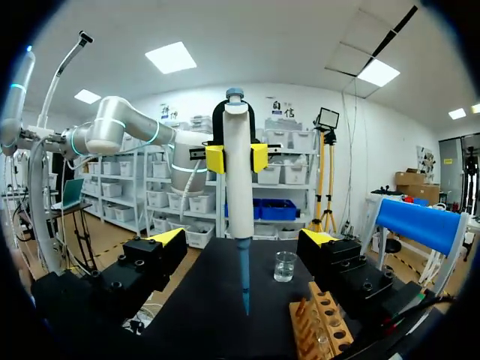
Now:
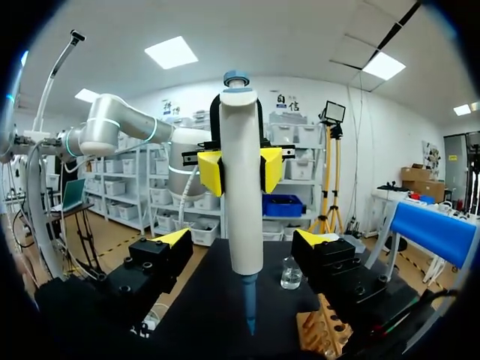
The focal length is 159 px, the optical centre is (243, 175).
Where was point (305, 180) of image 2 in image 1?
[299, 184]
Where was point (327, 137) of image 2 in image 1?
[321, 143]
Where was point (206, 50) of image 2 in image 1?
[205, 56]
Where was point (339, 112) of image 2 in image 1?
[333, 118]
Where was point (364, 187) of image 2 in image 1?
[358, 191]
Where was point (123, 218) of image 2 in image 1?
[119, 220]
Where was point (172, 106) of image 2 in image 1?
[169, 110]
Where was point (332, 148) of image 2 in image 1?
[326, 153]
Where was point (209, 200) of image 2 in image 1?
[205, 204]
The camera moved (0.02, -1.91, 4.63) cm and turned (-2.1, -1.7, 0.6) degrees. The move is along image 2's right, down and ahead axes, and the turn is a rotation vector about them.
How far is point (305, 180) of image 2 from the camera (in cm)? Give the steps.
In image 1: (299, 184)
Lens distortion: small
Without the rotation = (299, 184) rotated by (2.1, 1.7, -0.6) degrees = (304, 178)
Parallax in y = 178 − 180 = -2 px, too small to triangulate
Estimated depth ≈ 170.5 cm
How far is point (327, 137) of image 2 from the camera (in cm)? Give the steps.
In image 1: (321, 143)
Lens distortion: too large to triangulate
Estimated depth ≈ 157.3 cm
